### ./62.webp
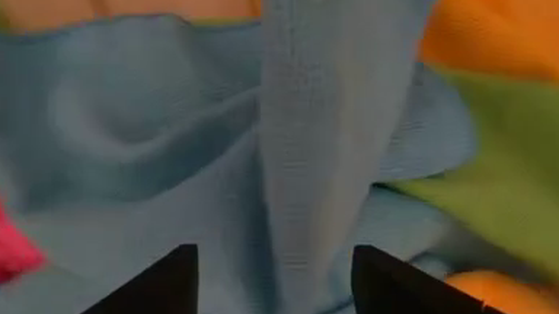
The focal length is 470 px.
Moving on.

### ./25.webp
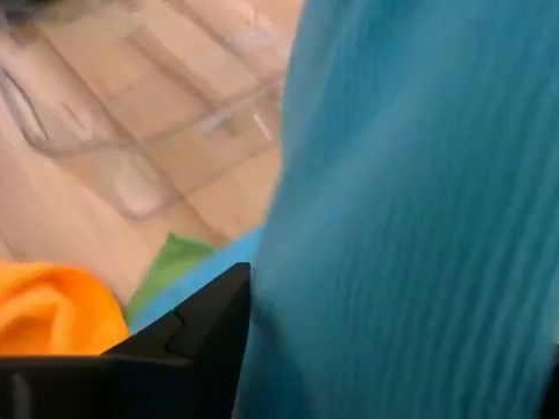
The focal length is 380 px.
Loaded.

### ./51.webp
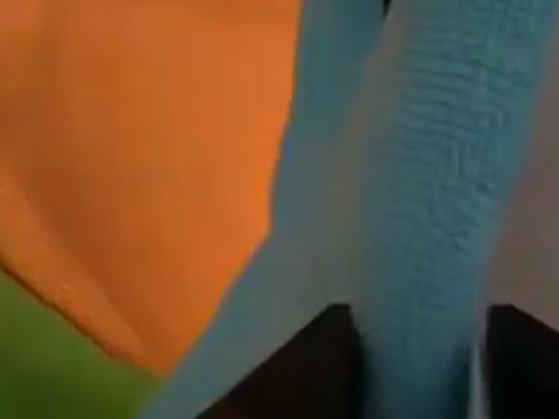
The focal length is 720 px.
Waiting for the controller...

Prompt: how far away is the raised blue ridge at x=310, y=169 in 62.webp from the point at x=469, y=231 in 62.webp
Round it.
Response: Around 14 cm, point to point.

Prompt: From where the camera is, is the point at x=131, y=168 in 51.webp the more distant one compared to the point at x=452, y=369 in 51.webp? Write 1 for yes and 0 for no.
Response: 1

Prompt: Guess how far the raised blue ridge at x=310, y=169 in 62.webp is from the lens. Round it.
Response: 11 cm.

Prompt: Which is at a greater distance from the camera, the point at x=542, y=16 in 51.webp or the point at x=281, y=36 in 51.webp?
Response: I think the point at x=281, y=36 in 51.webp.

